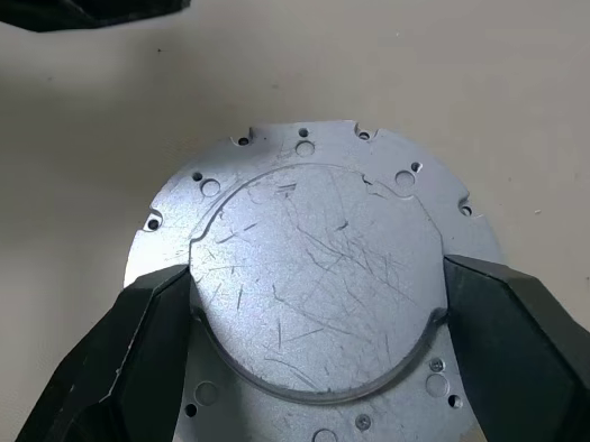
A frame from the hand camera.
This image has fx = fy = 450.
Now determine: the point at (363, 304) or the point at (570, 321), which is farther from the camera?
the point at (363, 304)
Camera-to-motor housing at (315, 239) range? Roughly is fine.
10 cm
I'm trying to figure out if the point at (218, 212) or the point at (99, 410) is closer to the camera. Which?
the point at (99, 410)
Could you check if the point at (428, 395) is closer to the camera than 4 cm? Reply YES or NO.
NO
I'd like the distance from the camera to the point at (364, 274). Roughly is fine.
10 cm
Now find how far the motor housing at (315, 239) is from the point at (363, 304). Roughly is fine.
2 cm
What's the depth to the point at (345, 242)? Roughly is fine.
10 cm
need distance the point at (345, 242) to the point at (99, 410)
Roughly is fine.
6 cm
